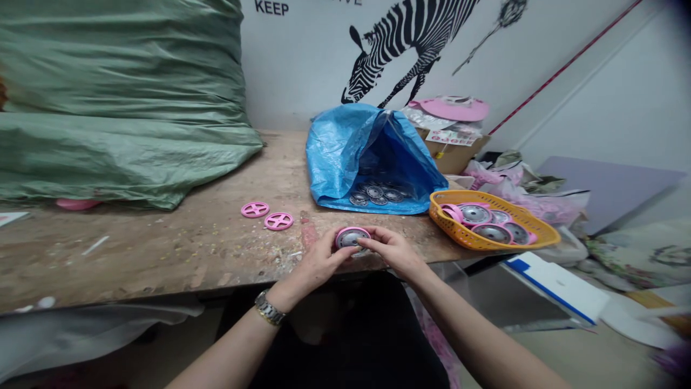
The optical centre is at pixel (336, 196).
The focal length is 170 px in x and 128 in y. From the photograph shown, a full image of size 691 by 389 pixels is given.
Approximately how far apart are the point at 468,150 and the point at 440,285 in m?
1.235

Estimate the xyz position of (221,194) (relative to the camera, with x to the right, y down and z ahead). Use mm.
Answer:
(-338, -7, 507)

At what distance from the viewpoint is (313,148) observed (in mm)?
679

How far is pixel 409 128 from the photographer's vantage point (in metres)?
0.527

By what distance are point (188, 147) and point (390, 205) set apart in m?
0.671

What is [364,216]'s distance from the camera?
474mm

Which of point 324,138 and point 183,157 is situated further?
point 324,138

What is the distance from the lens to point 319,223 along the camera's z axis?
1.418ft

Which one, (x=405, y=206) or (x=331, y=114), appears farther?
(x=331, y=114)

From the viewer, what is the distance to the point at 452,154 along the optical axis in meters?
1.097

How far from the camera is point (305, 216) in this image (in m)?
0.454

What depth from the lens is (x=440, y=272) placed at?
693 mm

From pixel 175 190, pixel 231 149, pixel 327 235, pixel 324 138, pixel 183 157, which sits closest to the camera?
pixel 327 235

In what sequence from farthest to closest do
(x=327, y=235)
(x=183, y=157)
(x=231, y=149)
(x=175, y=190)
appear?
(x=231, y=149)
(x=183, y=157)
(x=175, y=190)
(x=327, y=235)

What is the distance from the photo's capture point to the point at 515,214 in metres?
0.459

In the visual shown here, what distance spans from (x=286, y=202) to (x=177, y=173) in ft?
1.101

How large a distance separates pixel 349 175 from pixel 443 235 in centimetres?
32.2

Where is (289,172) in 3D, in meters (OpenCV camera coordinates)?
(-0.178, -0.123, 0.661)

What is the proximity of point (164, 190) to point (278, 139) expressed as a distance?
74.7 cm

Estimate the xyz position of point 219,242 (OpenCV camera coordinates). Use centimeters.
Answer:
(-24.1, 12.6, 35.8)

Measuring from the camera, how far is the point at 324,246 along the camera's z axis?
271 mm

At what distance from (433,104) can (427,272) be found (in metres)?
1.212

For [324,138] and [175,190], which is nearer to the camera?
[175,190]
